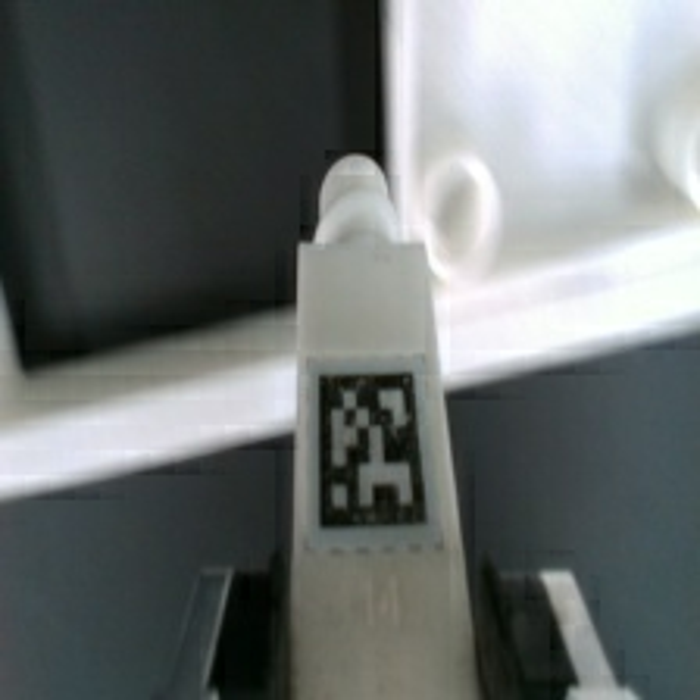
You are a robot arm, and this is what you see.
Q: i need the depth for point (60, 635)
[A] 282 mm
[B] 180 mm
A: [A]
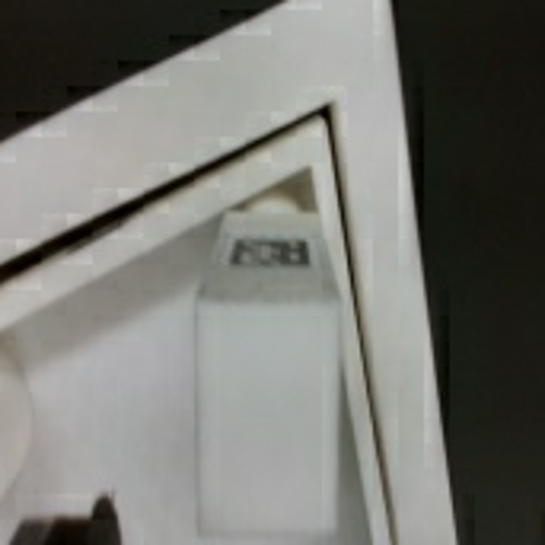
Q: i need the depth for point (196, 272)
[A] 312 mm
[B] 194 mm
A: [B]
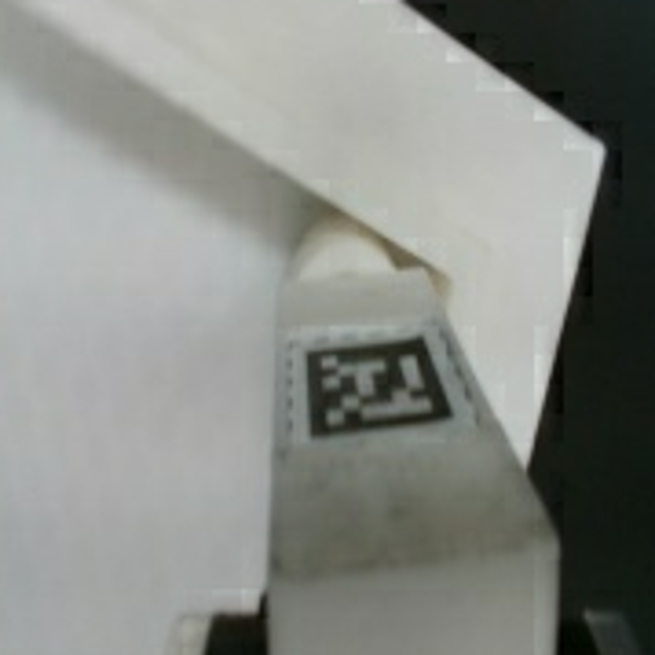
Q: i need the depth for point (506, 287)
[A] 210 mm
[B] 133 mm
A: [B]
